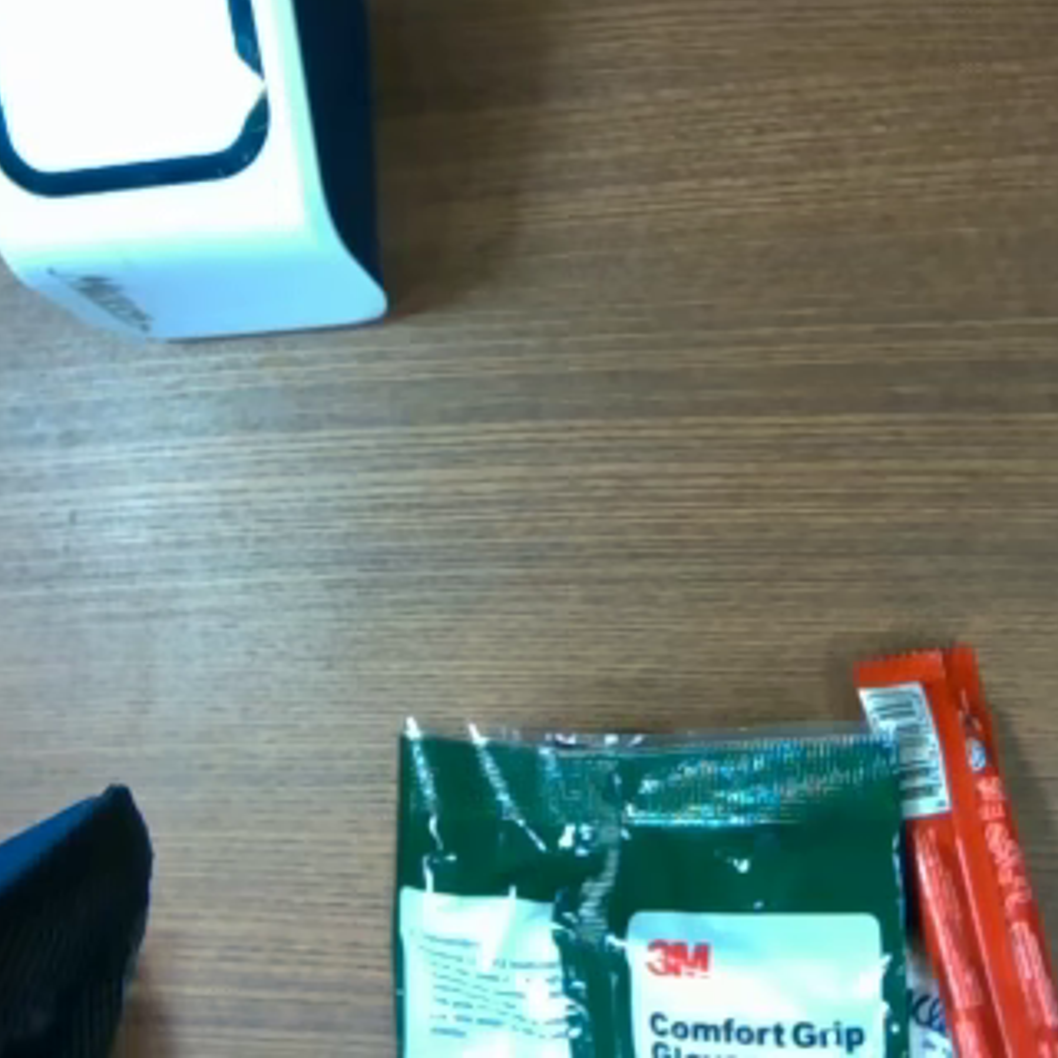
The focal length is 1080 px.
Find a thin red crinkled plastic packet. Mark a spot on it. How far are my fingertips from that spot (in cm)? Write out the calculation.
Where the fingertips would meet: at (662, 853), depth ≈ 9.5 cm
Thin red crinkled plastic packet: at (920, 689), depth ≈ 27.0 cm
Forward = object depth - fingertip depth = 27.0 - 9.5 = 17.5 cm
Right of the fingertips ≈ 6.5 cm
Down from the fingertips ≈ 2.3 cm
Total distance = √(forward² + right² + down²) = √(17.5² + 6.5² + 2.3²) = 18.8 cm
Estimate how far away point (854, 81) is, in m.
0.298
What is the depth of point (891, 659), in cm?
27.8
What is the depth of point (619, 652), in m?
0.293
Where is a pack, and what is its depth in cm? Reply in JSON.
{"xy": [649, 881], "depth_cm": 26.0}
